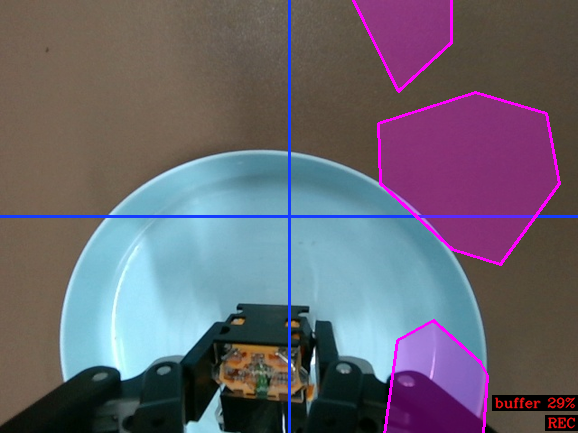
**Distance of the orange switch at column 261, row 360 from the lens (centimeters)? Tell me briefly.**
Depth: 12.4 cm.

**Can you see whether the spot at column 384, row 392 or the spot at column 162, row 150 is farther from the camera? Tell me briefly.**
Looks like the spot at column 162, row 150.

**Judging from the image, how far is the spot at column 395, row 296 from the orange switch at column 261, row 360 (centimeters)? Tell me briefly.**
Estimated: 6.7 cm.

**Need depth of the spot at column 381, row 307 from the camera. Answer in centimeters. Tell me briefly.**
Maybe 15.8 cm.

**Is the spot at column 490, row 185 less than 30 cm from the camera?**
yes

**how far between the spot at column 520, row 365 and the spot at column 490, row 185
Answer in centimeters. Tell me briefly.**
~8.6 cm

